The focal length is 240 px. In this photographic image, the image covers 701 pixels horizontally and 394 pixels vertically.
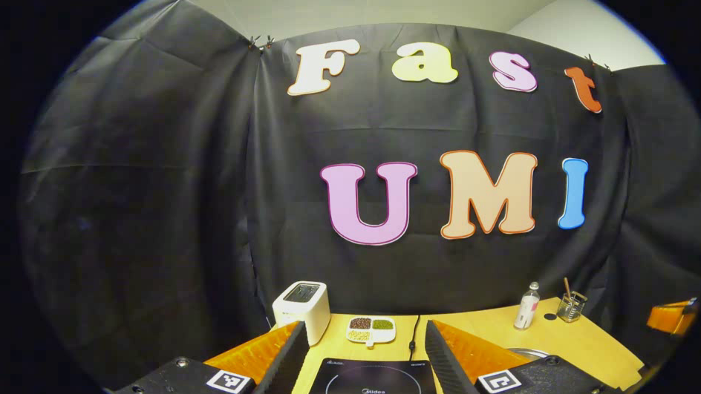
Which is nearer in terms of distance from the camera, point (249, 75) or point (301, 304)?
point (301, 304)

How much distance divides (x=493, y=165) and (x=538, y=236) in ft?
1.049

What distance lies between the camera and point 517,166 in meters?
0.607

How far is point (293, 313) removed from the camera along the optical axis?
51.2 cm

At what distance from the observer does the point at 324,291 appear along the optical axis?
2.079 feet

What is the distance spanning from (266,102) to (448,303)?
1.041 metres

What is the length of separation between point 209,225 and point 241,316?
37.3 cm

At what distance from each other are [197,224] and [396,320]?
0.698 meters

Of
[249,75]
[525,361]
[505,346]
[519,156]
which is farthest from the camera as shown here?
[249,75]

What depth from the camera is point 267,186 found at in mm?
782

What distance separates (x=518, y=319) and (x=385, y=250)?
51.0 centimetres

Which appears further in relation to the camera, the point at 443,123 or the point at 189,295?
the point at 443,123

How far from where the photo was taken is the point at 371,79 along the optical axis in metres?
0.699

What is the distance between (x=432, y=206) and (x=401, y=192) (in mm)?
106

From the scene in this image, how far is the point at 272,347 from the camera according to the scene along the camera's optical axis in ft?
0.334

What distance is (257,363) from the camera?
0.274ft

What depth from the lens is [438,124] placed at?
0.663m

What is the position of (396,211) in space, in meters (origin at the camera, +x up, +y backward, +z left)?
(-0.049, -0.686, -0.136)

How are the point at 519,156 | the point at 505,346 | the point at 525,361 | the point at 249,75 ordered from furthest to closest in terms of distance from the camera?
the point at 249,75, the point at 519,156, the point at 505,346, the point at 525,361

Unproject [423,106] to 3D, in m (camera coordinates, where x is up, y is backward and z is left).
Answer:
(0.328, -0.670, -0.221)

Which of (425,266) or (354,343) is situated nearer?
(354,343)

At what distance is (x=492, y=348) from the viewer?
0.084 metres

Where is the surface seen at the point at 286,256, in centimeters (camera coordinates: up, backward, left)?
(-22.5, -76.6, 22.2)
